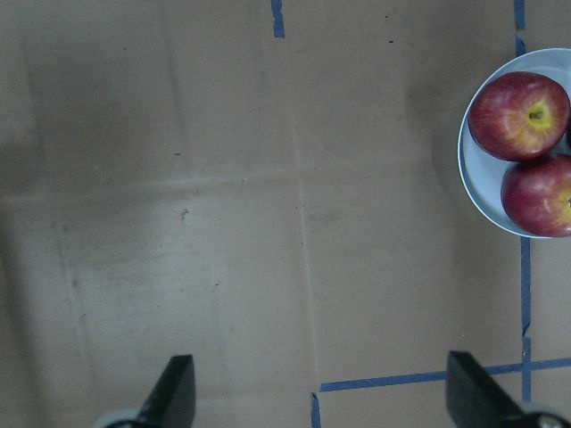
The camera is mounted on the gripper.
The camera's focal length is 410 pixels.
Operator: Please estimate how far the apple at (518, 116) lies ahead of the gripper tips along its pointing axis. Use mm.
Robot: That'd be 203 mm.
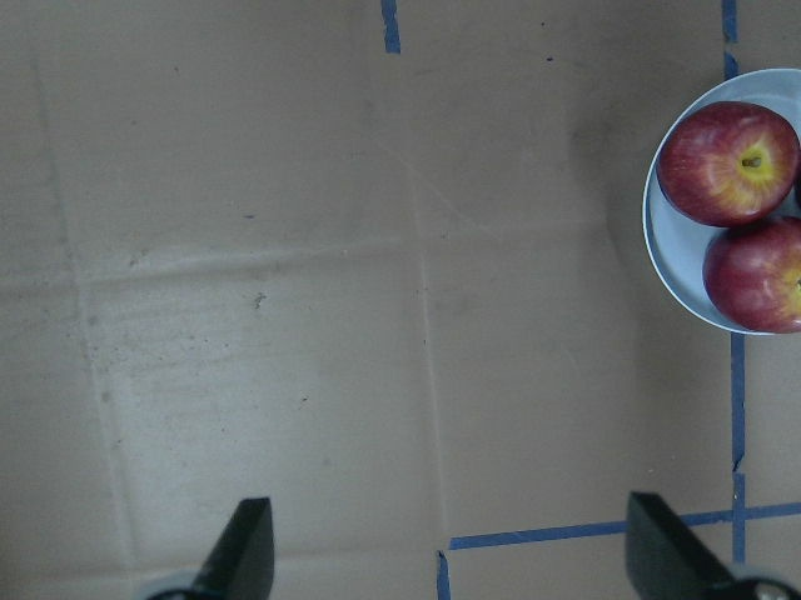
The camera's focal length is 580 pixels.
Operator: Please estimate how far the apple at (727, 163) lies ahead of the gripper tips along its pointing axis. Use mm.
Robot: That'd be 204 mm.
